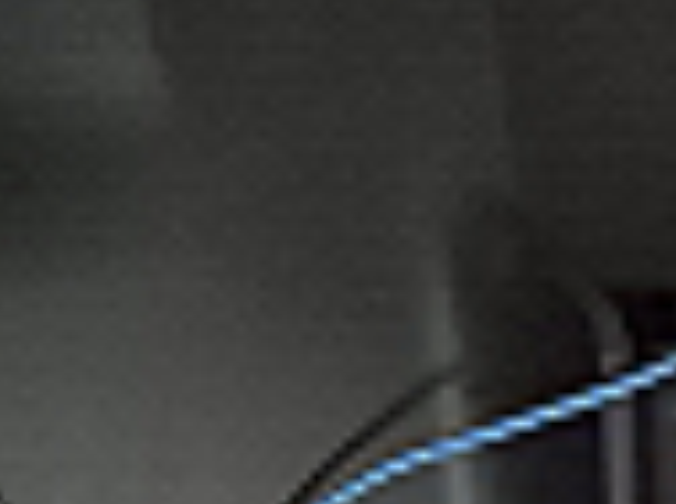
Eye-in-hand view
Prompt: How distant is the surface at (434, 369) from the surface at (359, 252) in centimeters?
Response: It comes to 4.9 cm.

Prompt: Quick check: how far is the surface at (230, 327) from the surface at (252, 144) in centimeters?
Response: Around 6.6 cm, point to point.

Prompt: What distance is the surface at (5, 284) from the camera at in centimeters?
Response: It's about 31.5 cm away.

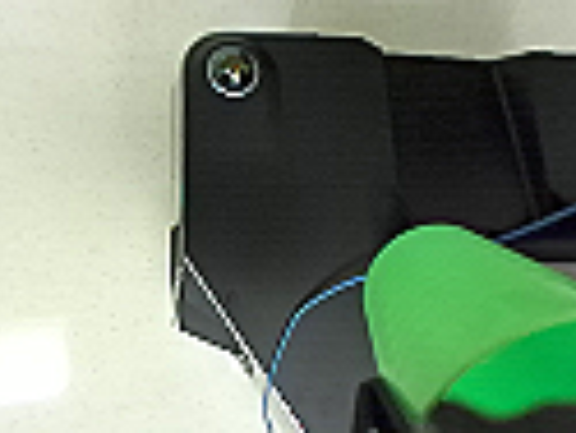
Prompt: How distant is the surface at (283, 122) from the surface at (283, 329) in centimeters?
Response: It comes to 21.3 cm.

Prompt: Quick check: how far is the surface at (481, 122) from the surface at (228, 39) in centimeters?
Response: Around 32.5 cm, point to point.

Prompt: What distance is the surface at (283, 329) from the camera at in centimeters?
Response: It's about 39.7 cm away.

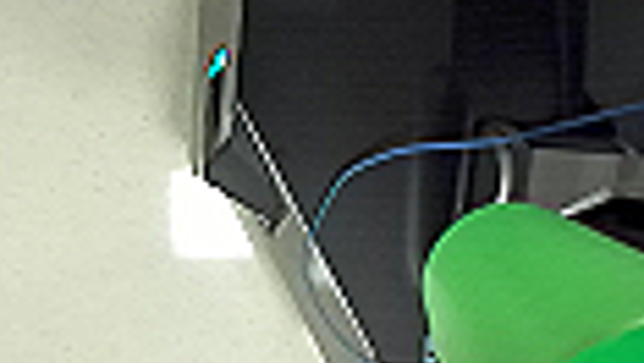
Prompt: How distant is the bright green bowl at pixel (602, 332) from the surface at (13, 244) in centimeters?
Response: It comes to 78.9 cm.

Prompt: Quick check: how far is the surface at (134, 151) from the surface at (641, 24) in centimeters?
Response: Around 70.8 cm, point to point.

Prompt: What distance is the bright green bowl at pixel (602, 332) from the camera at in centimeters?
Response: It's about 9.5 cm away.

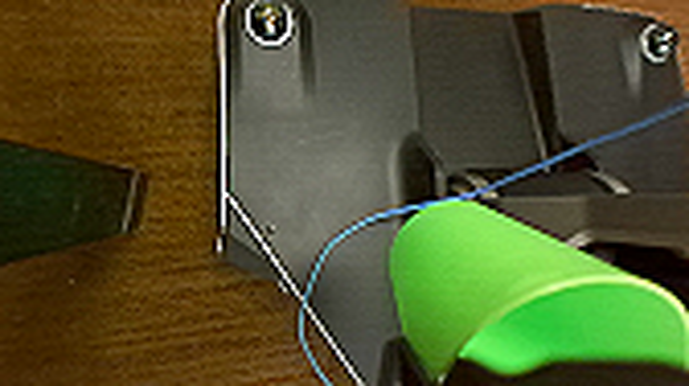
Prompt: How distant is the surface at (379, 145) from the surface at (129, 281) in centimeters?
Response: It comes to 50.2 cm.

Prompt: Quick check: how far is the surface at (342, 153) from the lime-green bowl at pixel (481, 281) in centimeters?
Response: Around 31.9 cm, point to point.

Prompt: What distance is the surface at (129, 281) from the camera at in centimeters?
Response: It's about 63.6 cm away.

